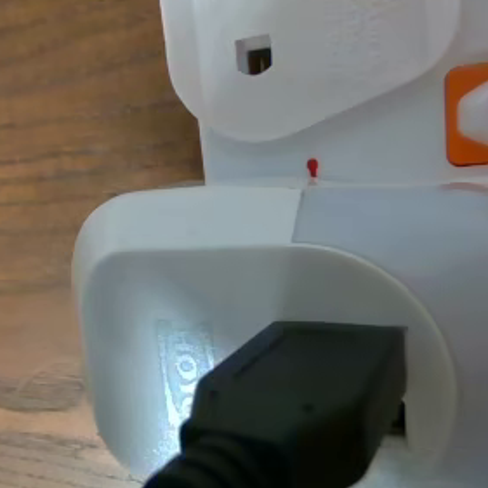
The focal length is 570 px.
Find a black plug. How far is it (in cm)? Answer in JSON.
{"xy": [299, 398], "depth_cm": 5.0}
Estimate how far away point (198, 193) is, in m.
0.081
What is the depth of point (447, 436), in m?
0.067
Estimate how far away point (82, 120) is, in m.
0.145
